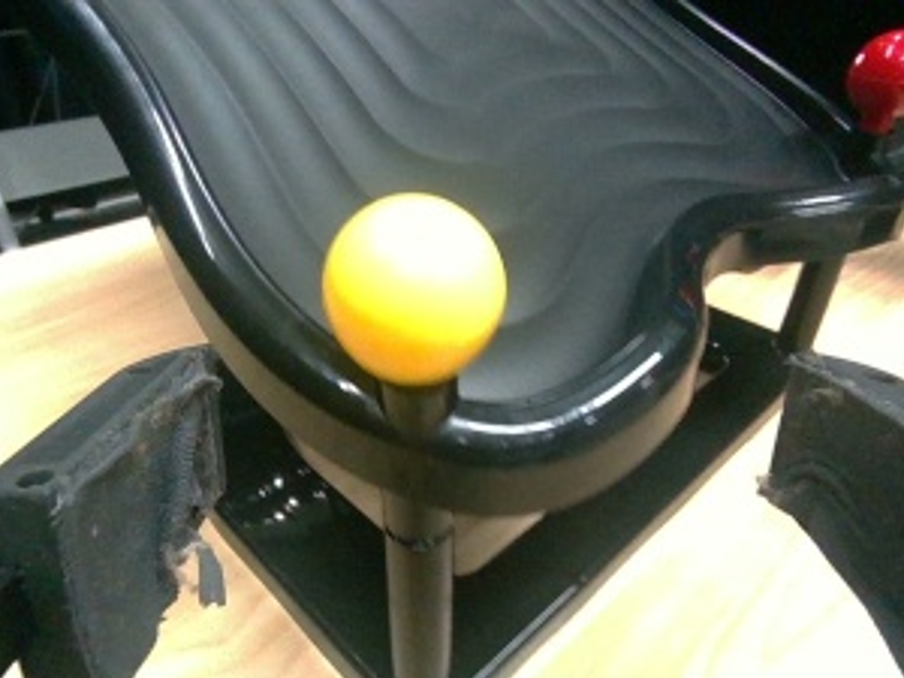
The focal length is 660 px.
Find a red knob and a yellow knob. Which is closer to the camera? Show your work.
Red knob: at (896, 76), depth ≈ 24.2 cm
Yellow knob: at (411, 275), depth ≈ 10.2 cm
Depths: 10.2 < 24.2
Closer to the camera: yellow knob
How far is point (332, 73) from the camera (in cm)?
19.6
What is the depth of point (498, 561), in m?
0.219
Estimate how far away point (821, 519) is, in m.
0.088
